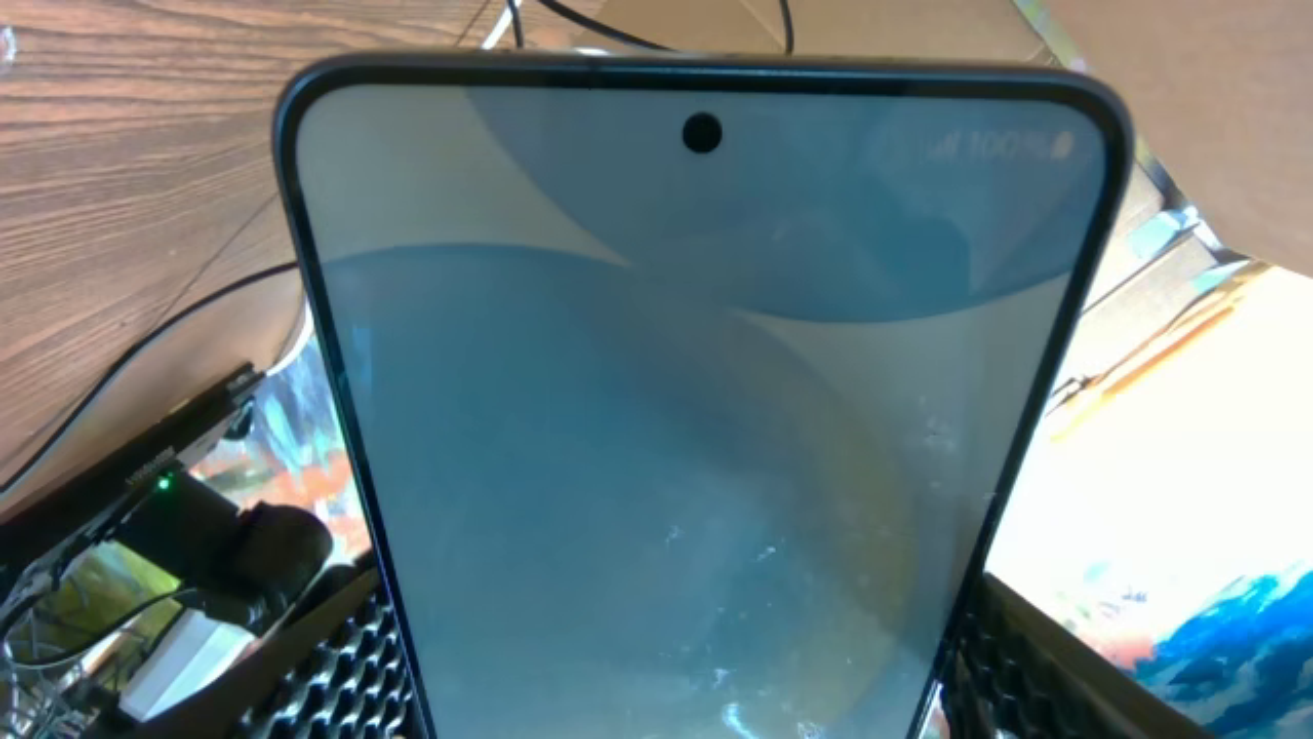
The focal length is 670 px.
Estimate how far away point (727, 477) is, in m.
0.076
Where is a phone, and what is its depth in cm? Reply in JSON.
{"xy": [698, 411], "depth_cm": 7.2}
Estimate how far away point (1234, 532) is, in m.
1.087
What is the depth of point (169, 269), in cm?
33.9
